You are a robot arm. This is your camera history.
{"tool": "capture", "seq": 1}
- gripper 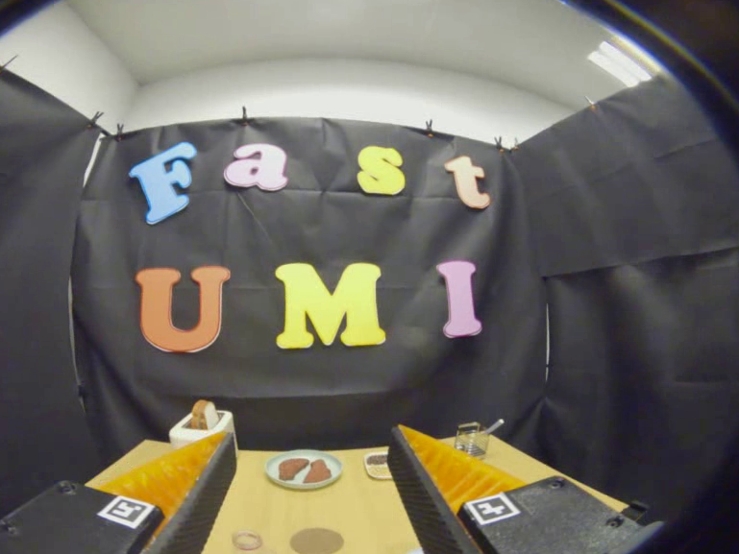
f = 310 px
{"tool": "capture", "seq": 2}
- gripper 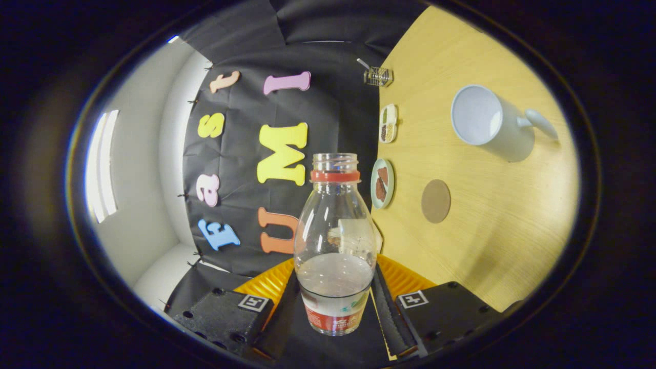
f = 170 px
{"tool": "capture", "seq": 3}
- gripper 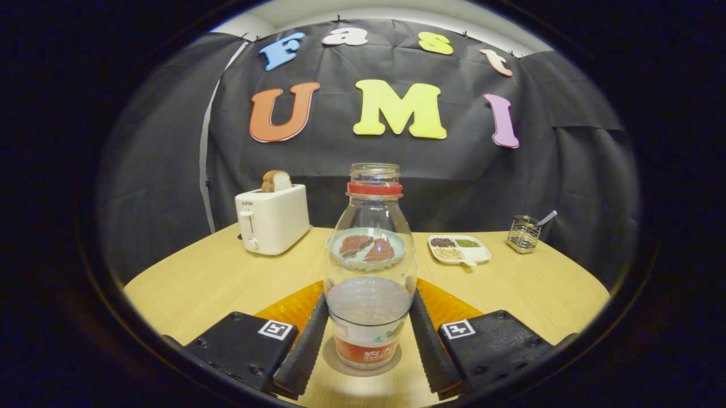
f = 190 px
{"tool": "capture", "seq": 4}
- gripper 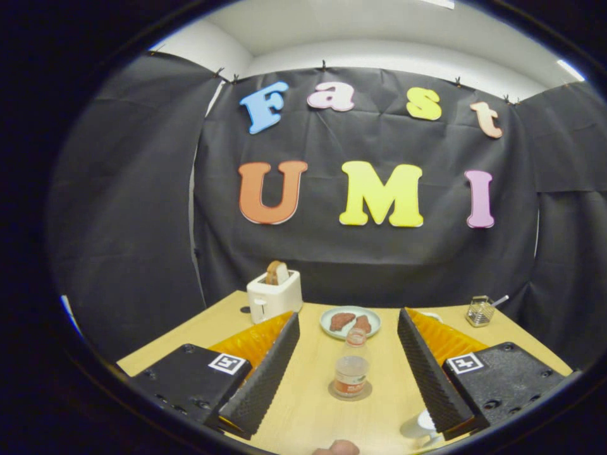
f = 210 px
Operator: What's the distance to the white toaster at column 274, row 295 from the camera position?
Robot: Around 0.549 meters
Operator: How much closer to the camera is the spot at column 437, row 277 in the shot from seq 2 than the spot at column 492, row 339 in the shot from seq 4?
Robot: 0.084 meters
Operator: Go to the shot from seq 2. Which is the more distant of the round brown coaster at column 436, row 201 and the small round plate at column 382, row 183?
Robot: The small round plate
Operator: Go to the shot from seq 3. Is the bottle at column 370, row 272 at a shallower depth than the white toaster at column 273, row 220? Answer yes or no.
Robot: Yes
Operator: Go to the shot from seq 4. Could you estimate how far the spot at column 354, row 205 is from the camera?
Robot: Around 0.786 meters
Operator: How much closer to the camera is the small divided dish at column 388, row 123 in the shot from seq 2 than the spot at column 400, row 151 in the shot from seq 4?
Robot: 0.202 meters
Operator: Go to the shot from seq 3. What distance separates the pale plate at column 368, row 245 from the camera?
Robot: Around 0.094 meters
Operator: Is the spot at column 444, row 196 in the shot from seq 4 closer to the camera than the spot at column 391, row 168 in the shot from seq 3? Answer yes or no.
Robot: No
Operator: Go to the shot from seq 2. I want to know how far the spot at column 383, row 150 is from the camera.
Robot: Around 0.672 meters
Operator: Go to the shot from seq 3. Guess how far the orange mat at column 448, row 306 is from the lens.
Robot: Around 0.092 meters
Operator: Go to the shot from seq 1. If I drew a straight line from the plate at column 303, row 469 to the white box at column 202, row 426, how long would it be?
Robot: Around 0.276 meters
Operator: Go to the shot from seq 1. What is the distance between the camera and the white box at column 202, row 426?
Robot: Around 0.579 meters
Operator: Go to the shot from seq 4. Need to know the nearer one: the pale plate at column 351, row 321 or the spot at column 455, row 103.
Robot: The pale plate at column 351, row 321
